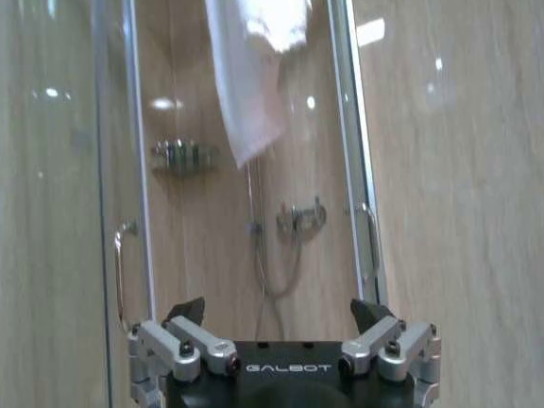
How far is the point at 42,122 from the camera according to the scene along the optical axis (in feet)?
2.37

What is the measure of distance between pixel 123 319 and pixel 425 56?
1157 mm

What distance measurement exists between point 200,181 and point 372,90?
0.78 metres

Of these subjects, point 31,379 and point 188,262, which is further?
point 188,262

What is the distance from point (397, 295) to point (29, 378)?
42.61 inches

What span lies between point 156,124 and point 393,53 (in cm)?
98.4

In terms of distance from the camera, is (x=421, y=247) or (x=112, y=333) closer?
(x=112, y=333)

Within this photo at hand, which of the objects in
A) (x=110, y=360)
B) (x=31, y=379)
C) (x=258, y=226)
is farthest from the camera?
(x=258, y=226)

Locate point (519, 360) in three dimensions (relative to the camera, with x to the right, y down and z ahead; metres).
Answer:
(0.755, 0.357, 0.961)

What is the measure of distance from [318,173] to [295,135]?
153 mm

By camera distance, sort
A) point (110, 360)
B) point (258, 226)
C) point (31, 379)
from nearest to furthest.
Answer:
point (110, 360)
point (31, 379)
point (258, 226)

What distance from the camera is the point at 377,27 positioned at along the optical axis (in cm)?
119.1

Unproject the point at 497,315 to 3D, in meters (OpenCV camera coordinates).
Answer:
(0.716, 0.267, 0.999)

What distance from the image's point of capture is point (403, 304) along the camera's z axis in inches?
43.55

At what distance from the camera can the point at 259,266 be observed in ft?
4.25

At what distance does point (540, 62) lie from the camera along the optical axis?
1038mm

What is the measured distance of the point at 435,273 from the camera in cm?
107.4

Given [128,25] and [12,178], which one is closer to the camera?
[128,25]

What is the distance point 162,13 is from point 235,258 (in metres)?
0.92

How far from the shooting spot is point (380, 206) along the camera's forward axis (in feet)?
3.78

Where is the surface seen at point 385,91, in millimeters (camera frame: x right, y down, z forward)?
(426, -317, 1172)

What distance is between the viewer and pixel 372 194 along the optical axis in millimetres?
829

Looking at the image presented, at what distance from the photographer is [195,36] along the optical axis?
4.704 ft
